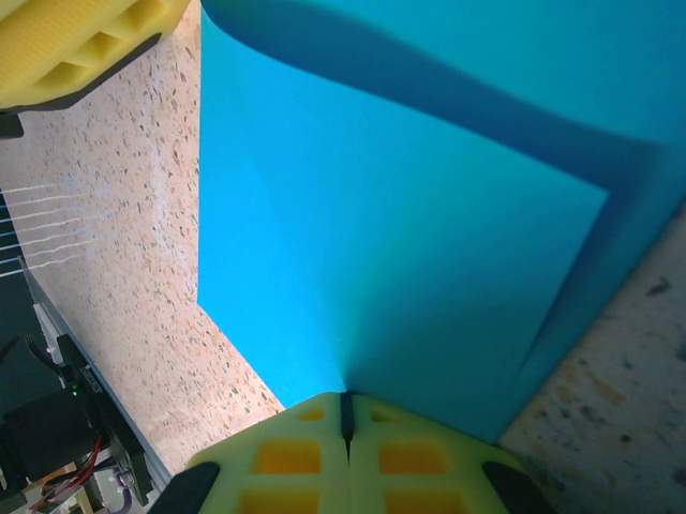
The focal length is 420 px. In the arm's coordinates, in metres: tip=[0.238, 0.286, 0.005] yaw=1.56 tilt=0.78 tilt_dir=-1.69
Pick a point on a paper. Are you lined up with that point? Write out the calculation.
Paper: pixel (407, 246)
Where the gripper would land if it went straight down: (353, 414)
Offset right in the picture ≈ 0.015 m
Offset up in the picture ≈ 0.044 m
Picture right, in the arm's axes = (cos(yaw), sin(yaw)) = (cos(1.56), sin(1.56)) = (0.011, 1.000)
Picture up, in the arm's axes = (-sin(yaw), cos(yaw)) = (-1.000, 0.011)
Move = offset right * picture right + offset up * picture up = 0.015 * (0.011, 1.000) + 0.044 * (-1.000, 0.011) = (-0.044, 0.015) m
Target = tip + move = (0.238, 0.286) + (-0.044, 0.015) = (0.194, 0.301) m
Distance to move = sqrt((-0.044)^2 + 0.015^2) = 0.046 m
Lined up (within 0.02 m)? 0.046 >= 0.02, so no
